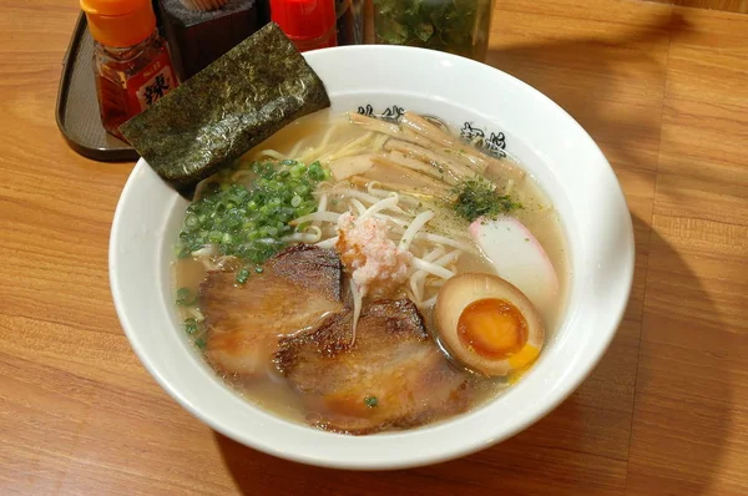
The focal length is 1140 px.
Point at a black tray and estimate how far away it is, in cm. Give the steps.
Location: (85, 104)
Endpoints: (80, 14), (99, 160)
Apparent size = √((99 − 80)² + (160 − 14)²) = 147 px
Real size ≈ 7.8 cm
Depth = focal length × real size / apparent size = 1140 × 7.8 / 147 = 60.5 cm
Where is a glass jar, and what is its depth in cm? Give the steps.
Location: (131, 80)
Endpoints: (101, 121), (161, 38)
Apparent size = √((161 − 101)² + (121 − 38)²) = 102 px
Real size ≈ 5.1 cm
Depth = focal length × real size / apparent size = 1140 × 5.1 / 102 = 57.0 cm
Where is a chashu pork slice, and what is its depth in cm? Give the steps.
Location: (373, 372)
Endpoints: (276, 362), (465, 381)
Apparent size = √((465 − 276)² + (381 − 362)²) = 190 px
Real size ≈ 7.7 cm
Depth = focal length × real size / apparent size = 1140 × 7.7 / 190 = 46.2 cm
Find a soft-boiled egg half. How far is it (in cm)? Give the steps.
Location: (488, 324)
Endpoints: (440, 289), (535, 358)
Apparent size = √((535 − 440)² + (358 − 289)²) = 117 px
Real size ≈ 4.8 cm
Depth = focal length × real size / apparent size = 1140 × 4.8 / 117 = 46.8 cm
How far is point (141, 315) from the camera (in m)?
0.454
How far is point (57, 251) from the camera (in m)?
0.545
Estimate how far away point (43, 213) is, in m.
0.561
